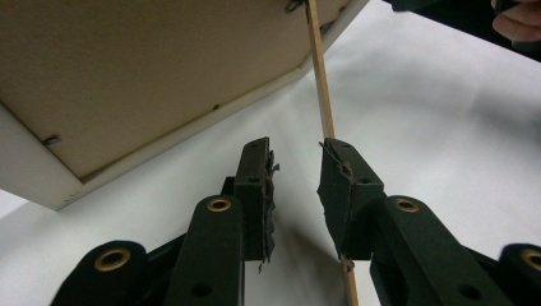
Tell me the distance from the viewpoint to the spot at pixel column 475, row 77. Report lengths in mm. Format: JSON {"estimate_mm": 338}
i need the depth for the spot at pixel column 405, row 17
Report lengths in mm. Format: JSON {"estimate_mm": 418}
Estimate the camera's range to the spot at pixel column 231, row 133. Report lengths in mm. Format: JSON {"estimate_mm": 240}
Tell me the distance between the spot at pixel column 345, row 35 and the spot at pixel column 398, row 161. Report lengths in mm. Format: JSON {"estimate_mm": 204}
Depth estimate for the spot at pixel column 398, row 161, please. Report lengths in mm. Format: JSON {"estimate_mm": 242}
